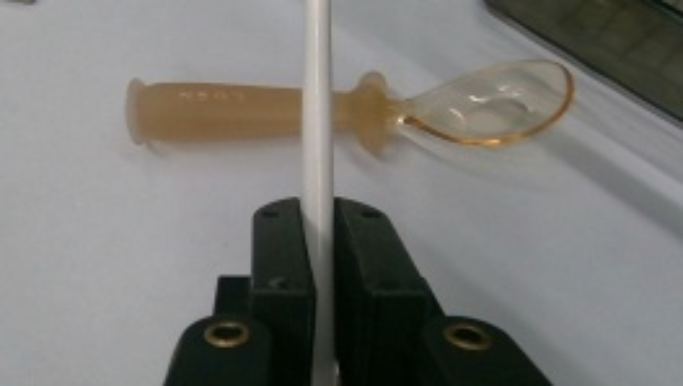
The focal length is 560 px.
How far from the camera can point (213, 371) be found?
0.060m

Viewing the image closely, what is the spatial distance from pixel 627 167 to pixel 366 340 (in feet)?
0.412

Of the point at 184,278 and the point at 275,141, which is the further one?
the point at 275,141

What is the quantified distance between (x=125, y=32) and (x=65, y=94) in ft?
0.107

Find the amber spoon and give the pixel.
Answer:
(332,112)

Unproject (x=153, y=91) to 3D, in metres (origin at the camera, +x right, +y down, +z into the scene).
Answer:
(-0.057, -0.031, 0.166)

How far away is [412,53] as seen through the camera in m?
0.190

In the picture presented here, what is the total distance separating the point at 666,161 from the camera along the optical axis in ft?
0.561

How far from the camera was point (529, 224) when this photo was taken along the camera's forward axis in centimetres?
16.3

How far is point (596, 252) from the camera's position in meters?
0.159

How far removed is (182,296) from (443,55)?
11.2 cm

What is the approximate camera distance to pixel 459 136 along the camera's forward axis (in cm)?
17.1

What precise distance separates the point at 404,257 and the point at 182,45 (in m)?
0.145

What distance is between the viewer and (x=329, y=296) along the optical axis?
91mm

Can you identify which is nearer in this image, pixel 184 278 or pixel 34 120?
pixel 184 278

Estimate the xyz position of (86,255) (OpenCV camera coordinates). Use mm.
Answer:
(-77, 19, 160)

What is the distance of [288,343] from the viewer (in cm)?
7.2

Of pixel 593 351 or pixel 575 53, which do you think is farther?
pixel 575 53
